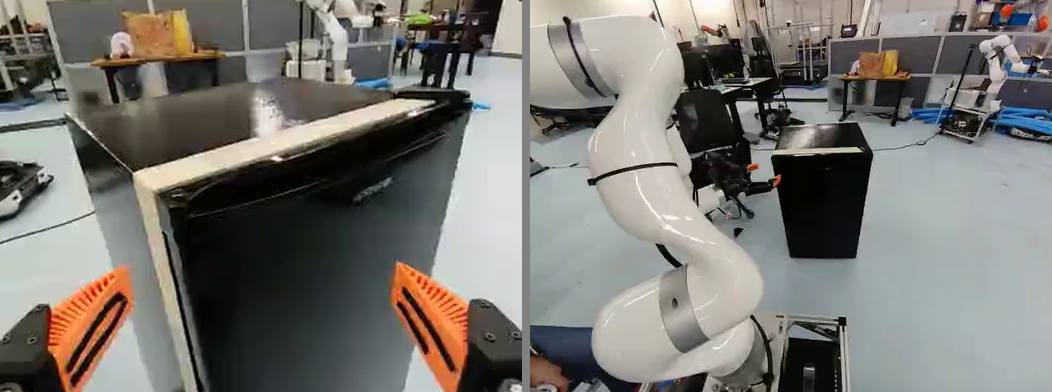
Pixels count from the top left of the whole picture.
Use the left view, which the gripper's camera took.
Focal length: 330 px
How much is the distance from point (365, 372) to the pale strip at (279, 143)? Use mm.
approximately 451 millimeters
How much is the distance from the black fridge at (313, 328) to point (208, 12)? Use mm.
approximately 3138 millimeters
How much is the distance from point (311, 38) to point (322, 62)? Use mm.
approximately 335 millimeters
